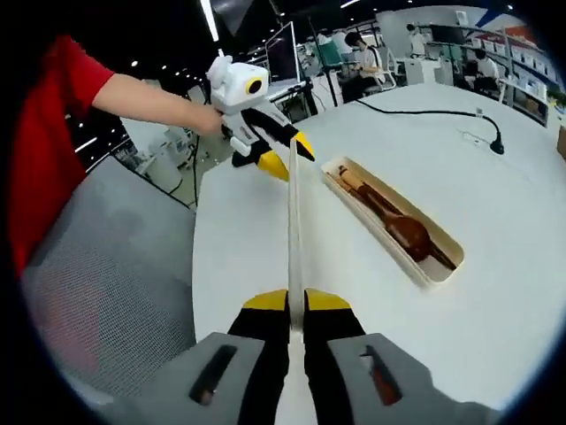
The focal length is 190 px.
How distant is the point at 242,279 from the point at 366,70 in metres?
2.472

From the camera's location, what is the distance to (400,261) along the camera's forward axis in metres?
0.169

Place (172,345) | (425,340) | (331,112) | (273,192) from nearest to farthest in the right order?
1. (425,340)
2. (172,345)
3. (273,192)
4. (331,112)

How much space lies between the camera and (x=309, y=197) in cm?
29.8

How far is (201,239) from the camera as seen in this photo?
333 mm

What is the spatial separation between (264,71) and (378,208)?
0.231m

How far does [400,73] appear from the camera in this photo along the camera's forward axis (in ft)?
7.540

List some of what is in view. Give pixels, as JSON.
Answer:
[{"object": "mesh chair", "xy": [106, 292]}]

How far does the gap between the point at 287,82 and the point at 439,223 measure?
0.687 meters

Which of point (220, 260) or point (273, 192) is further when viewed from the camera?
point (273, 192)

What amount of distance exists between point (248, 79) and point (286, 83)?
0.529 m

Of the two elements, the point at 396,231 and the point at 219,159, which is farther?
the point at 219,159

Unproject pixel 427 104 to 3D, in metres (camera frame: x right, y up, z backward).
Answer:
(0.434, 0.329, -0.408)

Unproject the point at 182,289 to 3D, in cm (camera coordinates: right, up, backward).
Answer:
(-19.0, -14.5, -26.4)

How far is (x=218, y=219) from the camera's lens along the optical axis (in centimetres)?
35.9

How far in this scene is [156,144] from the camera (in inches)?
118.94

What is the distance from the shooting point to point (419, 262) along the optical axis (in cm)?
14.9

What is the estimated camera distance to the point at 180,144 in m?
3.481
